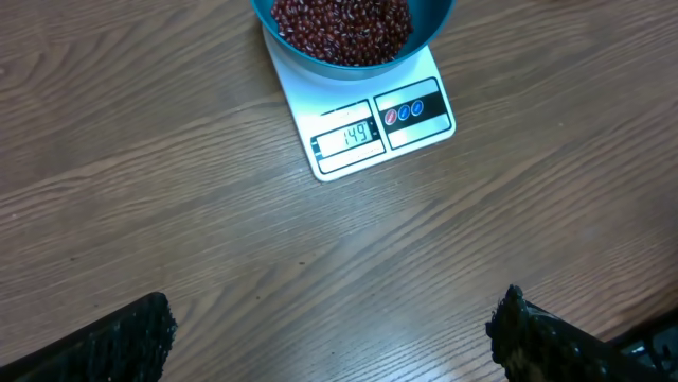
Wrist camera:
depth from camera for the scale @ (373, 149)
33.9 cm
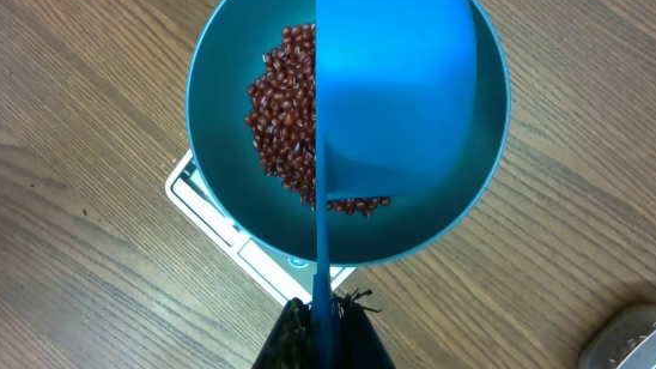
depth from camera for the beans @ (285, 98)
24.6 cm
